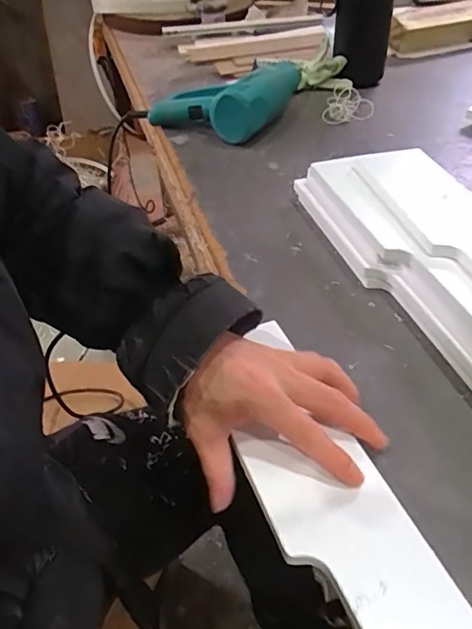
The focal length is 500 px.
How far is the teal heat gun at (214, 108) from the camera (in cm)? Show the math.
Edges: (150, 123), (301, 74)
Real size ≈ 25.6 cm
Size in pixels = √((301 − 150)² + (123 − 74)²) = 159 px
Depth = focal length × real size / size in pixels = 500 × 25.6 / 159 = 80.5 cm
